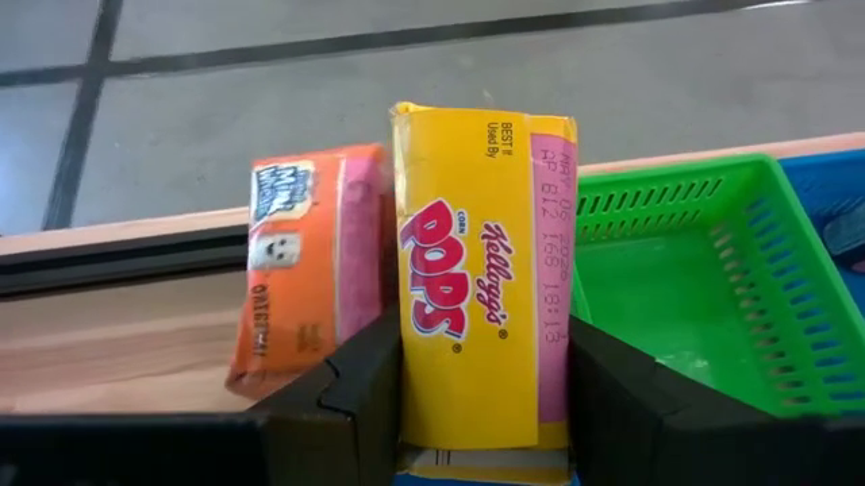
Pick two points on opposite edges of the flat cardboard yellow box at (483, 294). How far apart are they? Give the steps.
Actual size ~ 3.2 cm
Edges: (400, 294), (569, 294)
Apparent size = 569 - 400 = 169 px
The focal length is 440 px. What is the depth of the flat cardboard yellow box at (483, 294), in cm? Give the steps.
Distance from the camera = focal length * actual size / apparent size = 440 * 3.2 / 169 = 8.3 cm
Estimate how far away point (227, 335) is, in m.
0.236
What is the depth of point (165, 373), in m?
0.227
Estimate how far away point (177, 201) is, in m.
1.200
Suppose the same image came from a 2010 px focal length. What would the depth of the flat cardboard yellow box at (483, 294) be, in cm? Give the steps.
Distance from the camera = focal length * actual size / apparent size = 2010 * 3.2 / 169 = 38.1 cm
